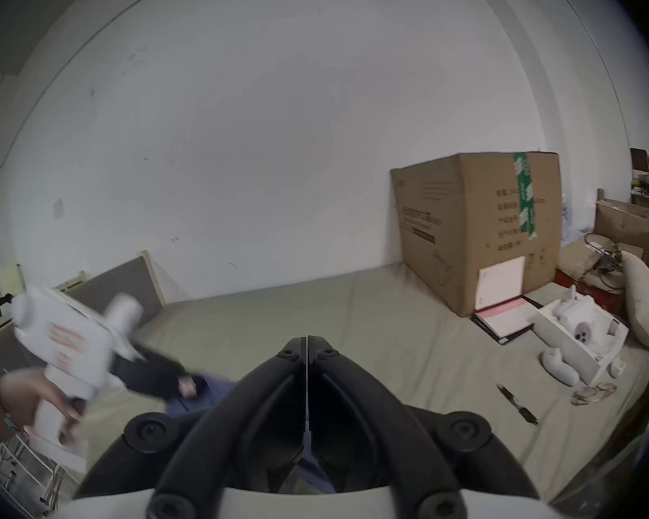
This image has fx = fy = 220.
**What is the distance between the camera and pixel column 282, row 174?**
approx. 105.0 centimeters

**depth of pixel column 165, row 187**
approx. 102.7 centimeters

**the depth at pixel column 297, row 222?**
approx. 112.3 centimeters

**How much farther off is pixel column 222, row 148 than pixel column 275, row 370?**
approx. 91.0 centimeters

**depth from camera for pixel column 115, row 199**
approx. 101.4 centimeters

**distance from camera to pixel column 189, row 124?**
approx. 93.5 centimeters

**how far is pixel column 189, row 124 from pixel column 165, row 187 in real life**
approx. 38.7 centimeters

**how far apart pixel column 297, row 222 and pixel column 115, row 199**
approx. 128.1 centimeters

